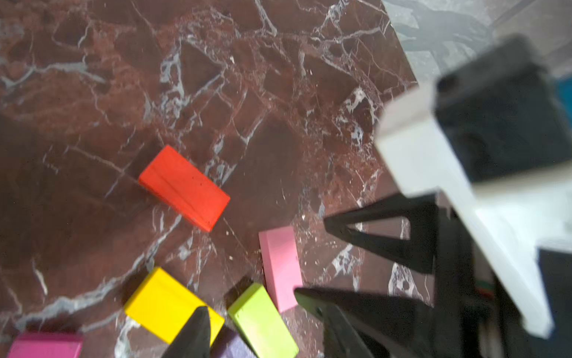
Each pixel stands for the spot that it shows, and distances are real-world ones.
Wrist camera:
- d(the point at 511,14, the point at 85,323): 64.2 centimeters
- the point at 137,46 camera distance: 18.3 centimeters
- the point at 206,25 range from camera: 22.2 centimeters
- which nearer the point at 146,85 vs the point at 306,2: The point at 146,85
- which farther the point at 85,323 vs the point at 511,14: The point at 511,14
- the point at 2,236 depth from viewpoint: 12.3 centimeters
